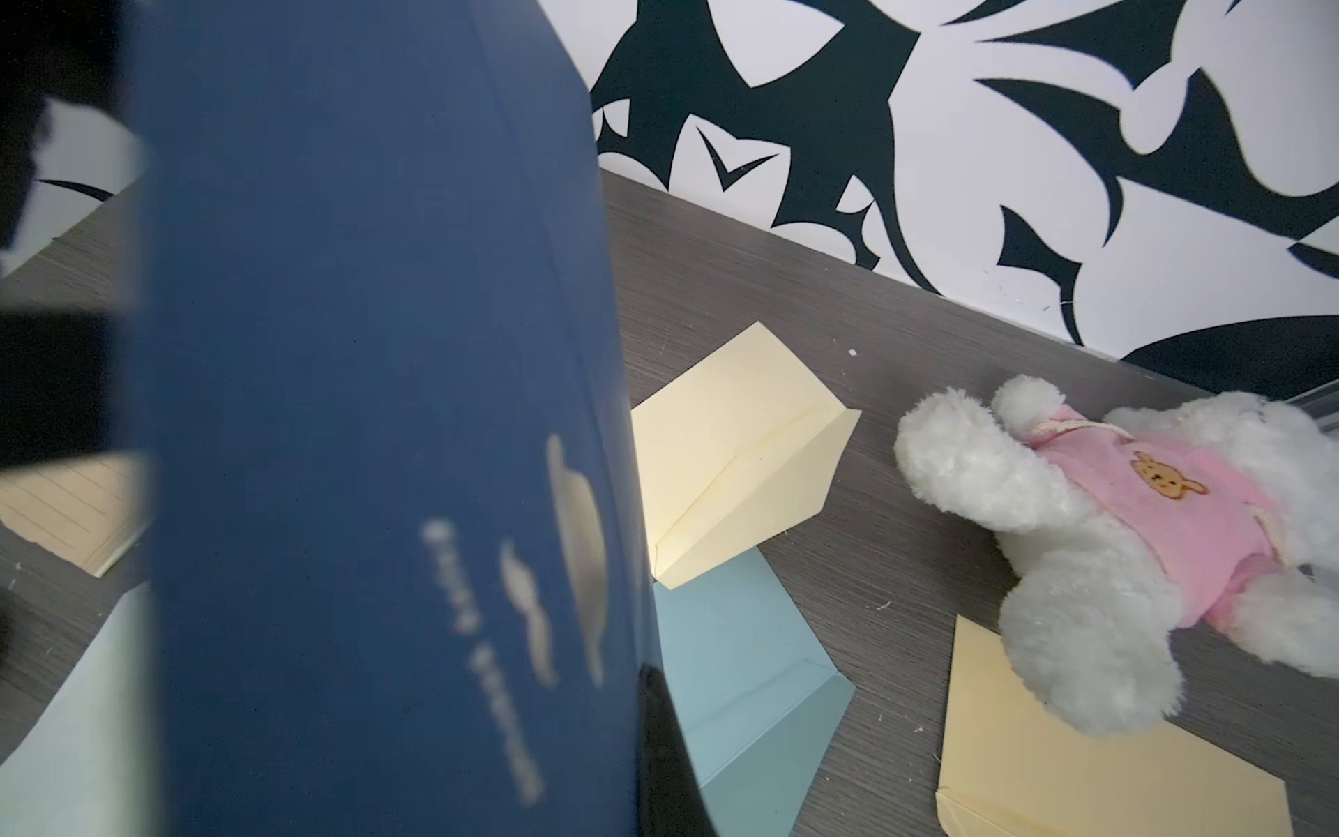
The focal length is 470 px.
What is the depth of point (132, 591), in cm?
30.7
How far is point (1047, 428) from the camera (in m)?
0.354
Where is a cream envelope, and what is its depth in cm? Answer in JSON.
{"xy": [741, 431], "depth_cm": 38.7}
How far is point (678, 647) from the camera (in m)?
0.316
